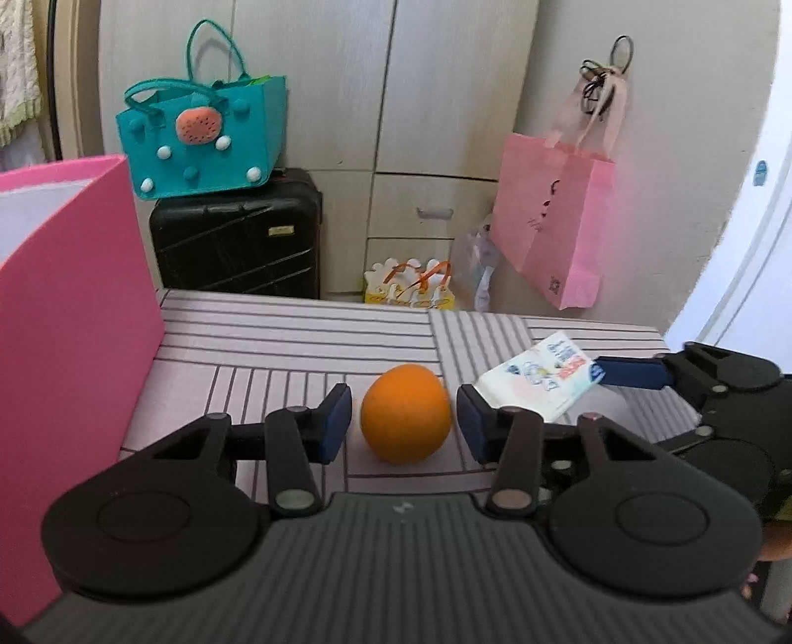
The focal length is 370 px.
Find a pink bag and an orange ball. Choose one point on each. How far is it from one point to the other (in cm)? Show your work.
Pink bag: at (554, 190), depth ≈ 60.4 cm
Orange ball: at (405, 410), depth ≈ 14.2 cm
Gap in the image plane ≈ 37.1 cm
Depth gap = 60.4 - 14.2 = 46.2 cm
Total distance = sqrt(gap in the image plane^2 + depth gap^2) = sqrt(37.1^2 + 46.2^2) = 59.3 cm
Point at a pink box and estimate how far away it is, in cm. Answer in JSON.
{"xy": [83, 298], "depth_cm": 10.7}
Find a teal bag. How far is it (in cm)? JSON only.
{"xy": [193, 137], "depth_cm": 51.6}
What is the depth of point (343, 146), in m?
0.806
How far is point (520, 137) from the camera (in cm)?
67.0
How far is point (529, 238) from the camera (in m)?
0.675
